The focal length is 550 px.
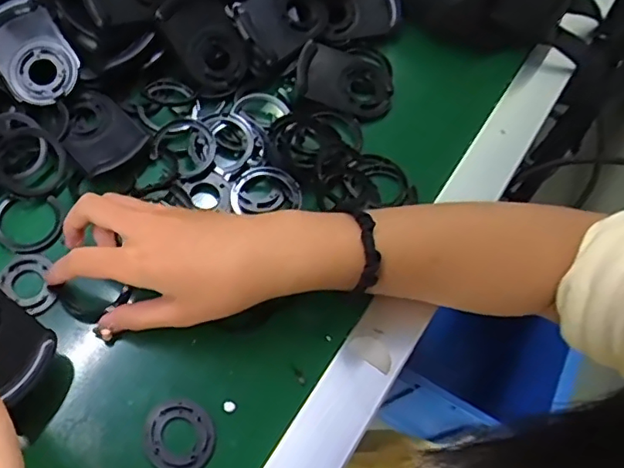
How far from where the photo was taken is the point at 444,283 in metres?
0.387

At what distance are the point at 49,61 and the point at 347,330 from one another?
301 millimetres

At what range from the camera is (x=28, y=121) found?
1.223 feet

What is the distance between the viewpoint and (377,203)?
44.4 cm

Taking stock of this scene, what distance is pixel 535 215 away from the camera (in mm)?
403

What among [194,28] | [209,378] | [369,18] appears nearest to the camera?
[209,378]

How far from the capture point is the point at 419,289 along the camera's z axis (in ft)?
1.269

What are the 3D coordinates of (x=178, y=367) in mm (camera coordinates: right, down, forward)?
(-88, 88, 351)

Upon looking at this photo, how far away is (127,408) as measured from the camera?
32.8 centimetres

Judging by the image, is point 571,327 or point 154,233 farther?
point 571,327

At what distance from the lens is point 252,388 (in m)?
0.355

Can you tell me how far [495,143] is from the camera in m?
0.507

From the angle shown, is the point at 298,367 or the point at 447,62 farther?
the point at 447,62

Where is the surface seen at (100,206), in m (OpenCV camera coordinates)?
(-0.131, -0.017, 0.322)

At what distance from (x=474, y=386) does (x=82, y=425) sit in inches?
40.49

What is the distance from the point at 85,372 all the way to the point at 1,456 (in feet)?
0.416

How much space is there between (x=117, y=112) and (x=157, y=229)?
148mm

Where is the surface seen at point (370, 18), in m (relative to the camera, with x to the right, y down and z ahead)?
(0.046, -0.191, 0.515)

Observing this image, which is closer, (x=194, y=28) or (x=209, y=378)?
(x=209, y=378)

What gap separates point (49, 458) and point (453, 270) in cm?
30.0

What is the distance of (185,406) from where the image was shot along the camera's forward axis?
33.6 centimetres

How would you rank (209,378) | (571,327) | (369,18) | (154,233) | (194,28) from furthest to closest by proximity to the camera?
(369,18) > (194,28) > (571,327) > (209,378) > (154,233)
